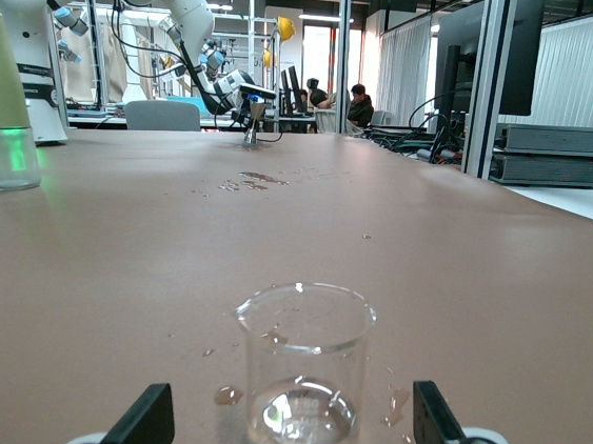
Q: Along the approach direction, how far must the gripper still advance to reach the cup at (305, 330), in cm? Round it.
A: Around 9 cm to go.
